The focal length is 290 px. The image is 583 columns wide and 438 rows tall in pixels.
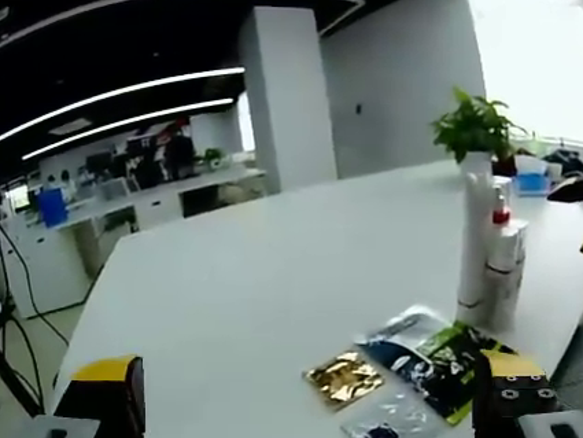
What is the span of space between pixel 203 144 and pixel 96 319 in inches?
200.55

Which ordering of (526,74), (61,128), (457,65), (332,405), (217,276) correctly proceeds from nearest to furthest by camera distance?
(332,405) → (217,276) → (526,74) → (457,65) → (61,128)

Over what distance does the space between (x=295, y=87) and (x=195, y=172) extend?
1.666m

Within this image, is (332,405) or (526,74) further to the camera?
(526,74)

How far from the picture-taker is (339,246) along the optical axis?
0.594 metres

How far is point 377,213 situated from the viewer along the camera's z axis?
778 millimetres

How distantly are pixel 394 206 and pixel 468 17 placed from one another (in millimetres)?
2372

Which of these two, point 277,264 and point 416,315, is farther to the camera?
point 277,264

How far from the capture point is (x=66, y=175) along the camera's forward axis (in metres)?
4.116

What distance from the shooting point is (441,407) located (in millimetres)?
188

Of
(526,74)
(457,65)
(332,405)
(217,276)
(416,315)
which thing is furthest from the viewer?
(457,65)

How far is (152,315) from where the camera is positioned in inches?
16.80

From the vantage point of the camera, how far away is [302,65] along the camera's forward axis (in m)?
2.734

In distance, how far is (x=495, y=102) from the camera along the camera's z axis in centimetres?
91.4

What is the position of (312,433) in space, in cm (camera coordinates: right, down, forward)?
(1.6, 18.1, 19.8)

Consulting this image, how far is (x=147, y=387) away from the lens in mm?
265

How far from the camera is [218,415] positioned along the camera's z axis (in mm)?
227

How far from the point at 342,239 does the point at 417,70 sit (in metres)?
2.625

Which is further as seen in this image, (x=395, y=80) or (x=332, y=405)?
(x=395, y=80)

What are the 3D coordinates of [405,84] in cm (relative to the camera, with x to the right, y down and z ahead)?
(116.2, -140.9, 262.5)

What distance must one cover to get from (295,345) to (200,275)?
30.6 centimetres

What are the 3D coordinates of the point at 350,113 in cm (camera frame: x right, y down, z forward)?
(73.5, -134.0, 346.0)

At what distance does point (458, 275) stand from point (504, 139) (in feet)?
2.740
